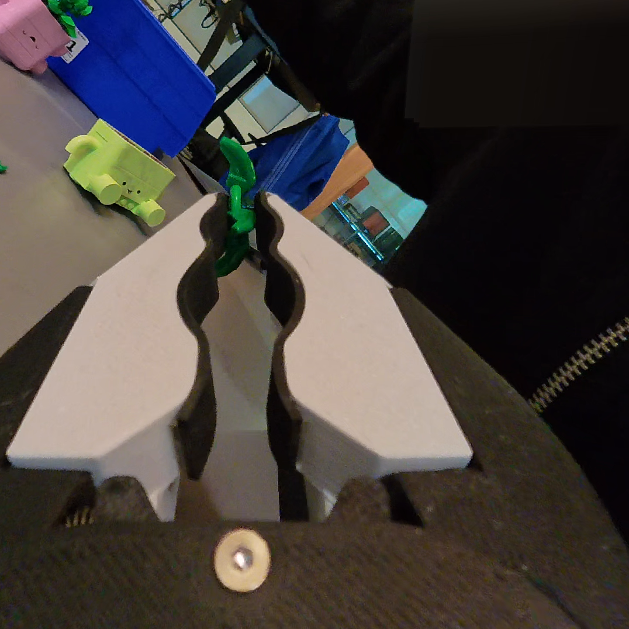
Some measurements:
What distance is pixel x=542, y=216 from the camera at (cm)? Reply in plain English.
The scene depth at pixel x=542, y=216 is 28.2cm.

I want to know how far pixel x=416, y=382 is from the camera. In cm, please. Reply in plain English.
The estimated depth of pixel x=416, y=382 from the camera is 8.0cm.

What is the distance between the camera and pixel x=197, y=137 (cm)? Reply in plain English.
Along the camera's viewing axis, pixel x=197, y=137 is 198.0cm out.

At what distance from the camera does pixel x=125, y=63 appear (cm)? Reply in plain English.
Pixel x=125, y=63 appears at a camera distance of 38.9cm.

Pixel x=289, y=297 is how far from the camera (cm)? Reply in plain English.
Along the camera's viewing axis, pixel x=289, y=297 is 10.2cm out.

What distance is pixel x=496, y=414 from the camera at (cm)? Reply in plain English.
The camera sees pixel x=496, y=414 at a depth of 7.8cm.

